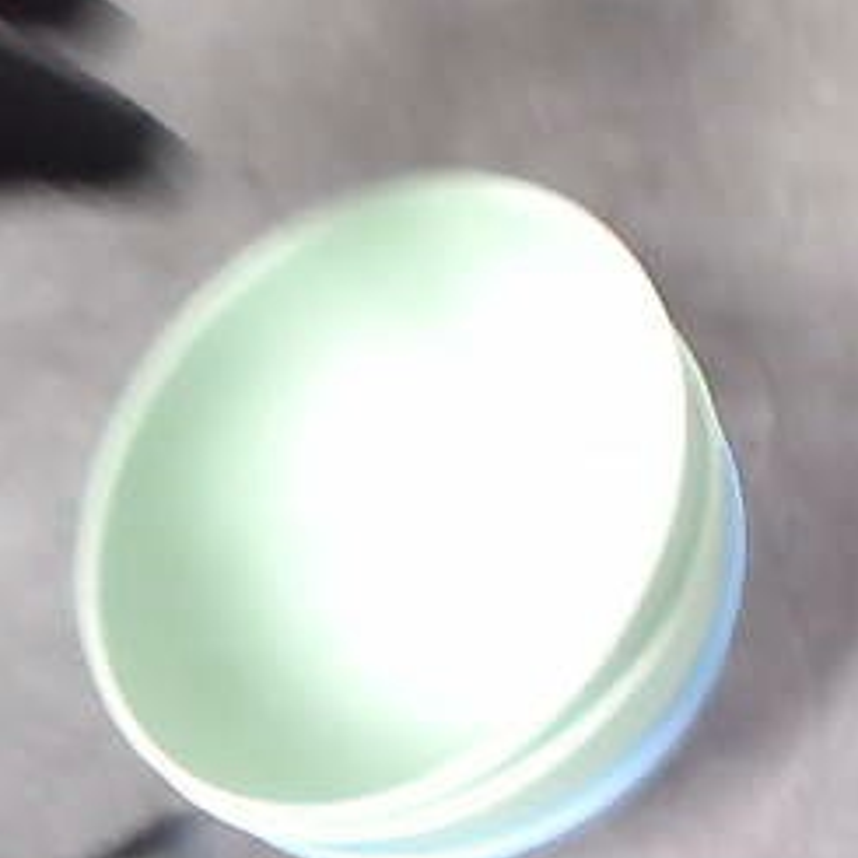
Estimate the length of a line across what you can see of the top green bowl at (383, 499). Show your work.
Real size ~ 12.7 cm
Opposite edges: (137, 746), (630, 254)
Size in the image = sqrt((630 - 137)**2 + (746 - 254)**2) = 697 px
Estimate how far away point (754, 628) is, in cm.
36.8
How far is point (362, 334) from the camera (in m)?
0.33
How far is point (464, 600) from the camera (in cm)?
32.6
